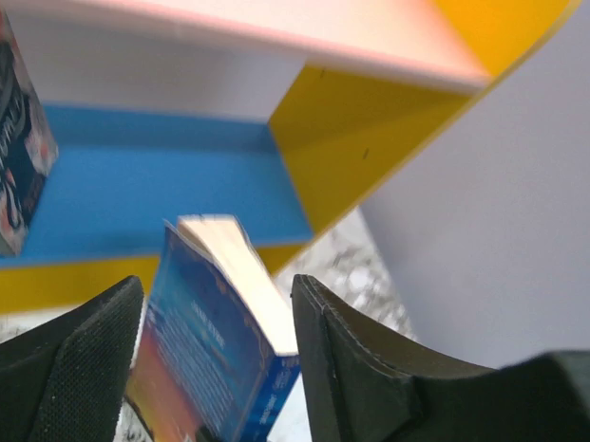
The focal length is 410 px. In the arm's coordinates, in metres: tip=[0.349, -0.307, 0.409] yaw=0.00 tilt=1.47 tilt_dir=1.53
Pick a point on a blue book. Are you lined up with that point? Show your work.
Blue book: pixel (217, 364)
Going straight down, the gripper lands at: (104, 410)
Error right in the picture ≈ 0.061 m
Error up in the picture ≈ 0.019 m
Picture right, in the arm's axes = (cos(yaw), sin(yaw)) = (cos(0.00), sin(0.00)) = (1.000, 0.000)
Picture up, in the arm's axes = (-sin(yaw), cos(yaw)) = (0.000, 1.000)
Move = error right × picture right + error up × picture up = 0.061 × (1.000, 0.000) + 0.019 × (0.000, 1.000) = (0.061, 0.019) m
Goal = tip + move = (0.349, -0.307) + (0.061, 0.019) = (0.410, -0.288) m
Length of the move = √(0.061² + 0.019²) = 0.064 m
Lined up (within 0.02 m)? 0.064 ≥ 0.02, so no
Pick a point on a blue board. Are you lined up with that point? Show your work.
Blue board: pixel (150, 168)
Going straight down, the gripper lands at: (104, 410)
Error right in the picture ≈ 0.008 m
Error up in the picture ≈ 0.268 m
Picture right, in the arm's axes = (cos(yaw), sin(yaw)) = (cos(0.00), sin(0.00)) = (1.000, 0.000)
Picture up, in the arm's axes = (-sin(yaw), cos(yaw)) = (0.000, 1.000)
Move = error right × picture right + error up × picture up = 0.008 × (1.000, 0.000) + 0.268 × (0.000, 1.000) = (0.008, 0.268) m
Goal = tip + move = (0.349, -0.307) + (0.008, 0.268) = (0.357, -0.039) m
Length of the move = √(0.008² + 0.268²) = 0.268 m
Lined up (within 0.02 m)? 0.268 ≥ 0.02, so no
